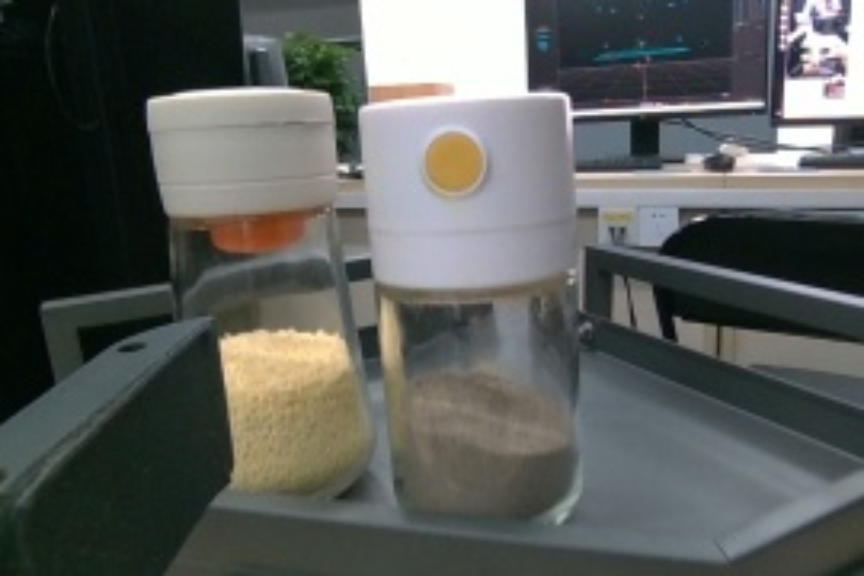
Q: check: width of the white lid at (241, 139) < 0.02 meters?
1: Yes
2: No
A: 2
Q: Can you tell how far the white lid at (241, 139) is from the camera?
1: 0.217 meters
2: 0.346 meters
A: 1
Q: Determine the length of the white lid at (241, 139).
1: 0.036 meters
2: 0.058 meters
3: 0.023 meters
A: 2
